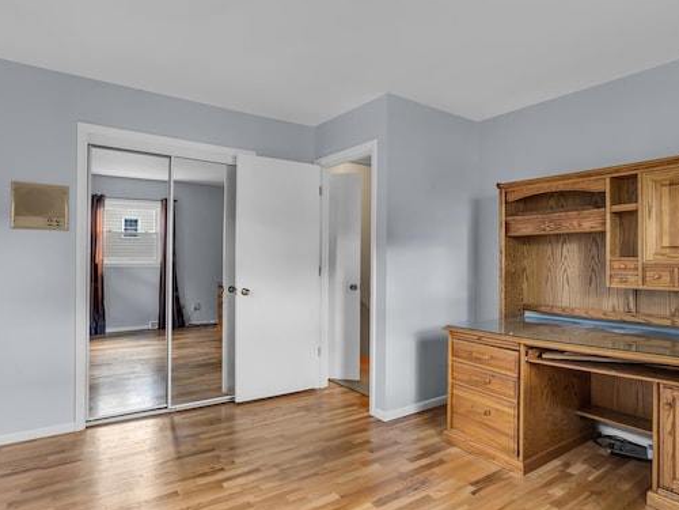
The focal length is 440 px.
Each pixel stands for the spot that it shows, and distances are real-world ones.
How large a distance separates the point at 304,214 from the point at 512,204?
174 centimetres

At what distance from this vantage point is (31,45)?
8.91ft

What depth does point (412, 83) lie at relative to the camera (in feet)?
10.2

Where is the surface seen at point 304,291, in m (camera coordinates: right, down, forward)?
(-0.30, 0.33, 3.93)

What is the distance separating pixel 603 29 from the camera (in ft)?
7.58

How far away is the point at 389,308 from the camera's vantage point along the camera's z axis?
3.29m

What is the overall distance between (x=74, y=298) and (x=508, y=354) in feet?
9.33

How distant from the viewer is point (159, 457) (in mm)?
2675

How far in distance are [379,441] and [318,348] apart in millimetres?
1265

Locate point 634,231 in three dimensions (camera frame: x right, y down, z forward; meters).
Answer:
(1.85, -0.14, 2.67)

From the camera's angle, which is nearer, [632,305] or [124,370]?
[632,305]

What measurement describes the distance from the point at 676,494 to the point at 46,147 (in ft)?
13.5

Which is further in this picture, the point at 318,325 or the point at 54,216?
the point at 318,325

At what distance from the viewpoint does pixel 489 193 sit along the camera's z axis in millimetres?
3747

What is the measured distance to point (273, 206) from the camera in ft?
12.3

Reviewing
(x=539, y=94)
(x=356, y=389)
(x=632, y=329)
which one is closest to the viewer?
(x=632, y=329)

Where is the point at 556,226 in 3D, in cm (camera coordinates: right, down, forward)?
(146, -19, 289)

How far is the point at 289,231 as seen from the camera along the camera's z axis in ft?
12.6

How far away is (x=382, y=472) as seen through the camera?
2452mm

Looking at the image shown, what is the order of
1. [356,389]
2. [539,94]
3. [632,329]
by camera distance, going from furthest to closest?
1. [356,389]
2. [539,94]
3. [632,329]

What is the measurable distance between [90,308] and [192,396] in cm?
104

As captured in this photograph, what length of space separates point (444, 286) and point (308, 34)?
214cm
